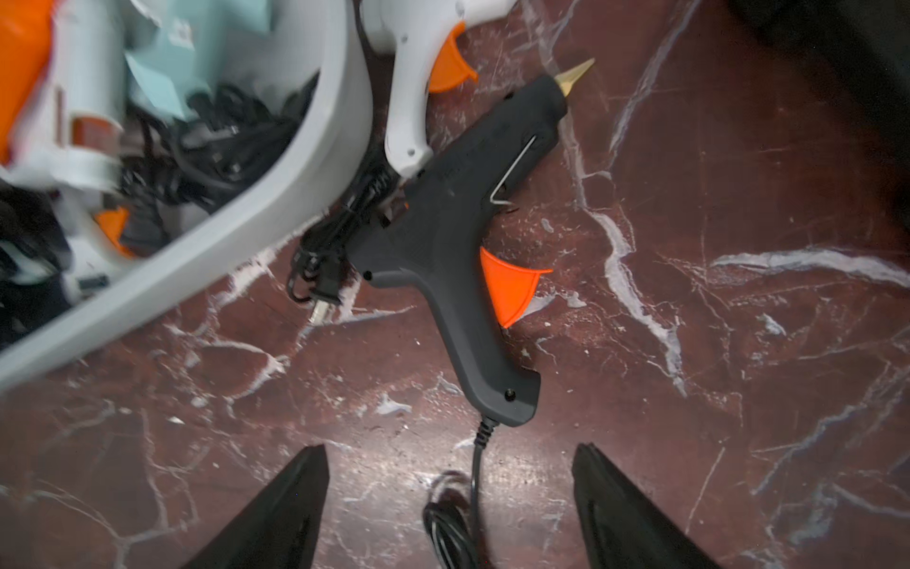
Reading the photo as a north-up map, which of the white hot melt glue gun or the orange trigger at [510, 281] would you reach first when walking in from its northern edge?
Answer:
the white hot melt glue gun
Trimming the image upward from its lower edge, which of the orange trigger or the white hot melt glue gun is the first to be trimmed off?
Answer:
the orange trigger
